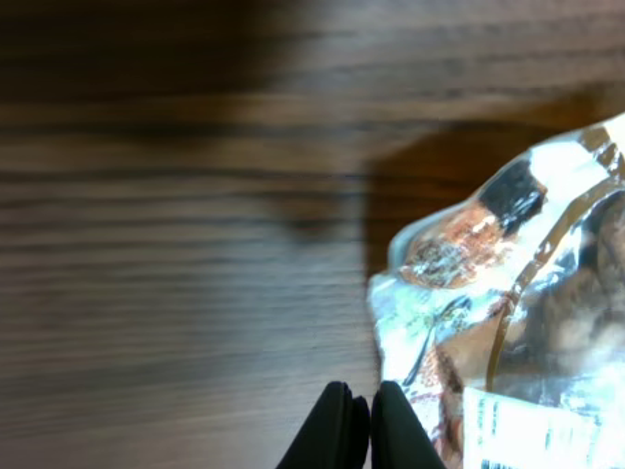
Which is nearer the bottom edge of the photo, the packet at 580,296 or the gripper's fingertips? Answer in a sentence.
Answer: The gripper's fingertips are closer to the bottom edge than the packet at 580,296.
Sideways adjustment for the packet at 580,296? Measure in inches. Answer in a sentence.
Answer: That's 2.5 in right.
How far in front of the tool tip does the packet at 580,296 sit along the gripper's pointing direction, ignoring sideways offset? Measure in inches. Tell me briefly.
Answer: Approx. 1.3 in.
